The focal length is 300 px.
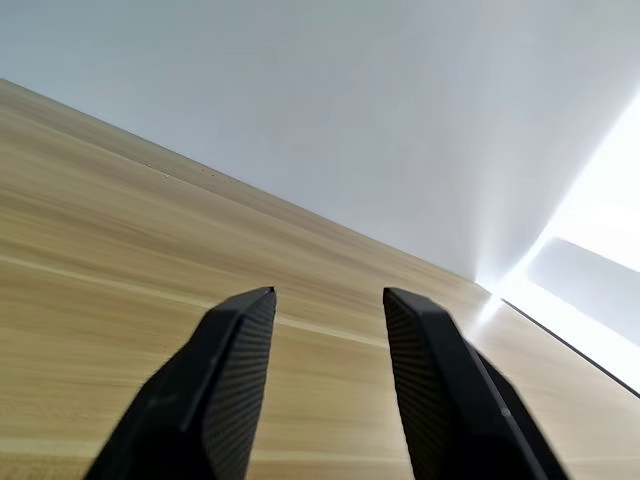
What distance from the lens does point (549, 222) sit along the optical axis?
2.704ft

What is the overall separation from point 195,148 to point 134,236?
0.310 m

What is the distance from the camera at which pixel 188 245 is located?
0.314 metres

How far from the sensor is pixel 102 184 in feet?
1.115

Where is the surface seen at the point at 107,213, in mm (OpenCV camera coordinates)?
(-213, -46, 296)

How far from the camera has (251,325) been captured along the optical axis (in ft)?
0.252

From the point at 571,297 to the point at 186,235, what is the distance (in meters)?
0.936

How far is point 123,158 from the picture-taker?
0.431 m

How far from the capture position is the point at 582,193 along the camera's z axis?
0.807 meters

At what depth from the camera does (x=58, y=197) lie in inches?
10.96

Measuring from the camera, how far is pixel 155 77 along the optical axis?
0.473 m

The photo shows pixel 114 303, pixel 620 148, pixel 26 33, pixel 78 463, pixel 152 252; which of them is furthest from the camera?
pixel 620 148

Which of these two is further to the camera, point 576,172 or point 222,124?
point 576,172

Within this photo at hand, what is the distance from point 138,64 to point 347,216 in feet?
1.452

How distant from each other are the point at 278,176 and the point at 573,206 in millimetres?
795

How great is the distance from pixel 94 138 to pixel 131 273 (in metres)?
0.332

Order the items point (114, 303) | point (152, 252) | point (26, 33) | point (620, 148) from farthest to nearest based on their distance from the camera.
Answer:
point (620, 148) > point (26, 33) > point (152, 252) > point (114, 303)

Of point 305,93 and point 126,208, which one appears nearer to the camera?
point 126,208

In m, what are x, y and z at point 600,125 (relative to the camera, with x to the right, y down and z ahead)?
(0.671, -0.330, 0.731)

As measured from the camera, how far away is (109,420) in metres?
0.140

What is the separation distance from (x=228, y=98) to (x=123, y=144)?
181 millimetres

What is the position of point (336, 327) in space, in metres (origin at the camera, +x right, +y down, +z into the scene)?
(0.011, 0.069, 0.313)

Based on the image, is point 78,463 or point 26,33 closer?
point 78,463
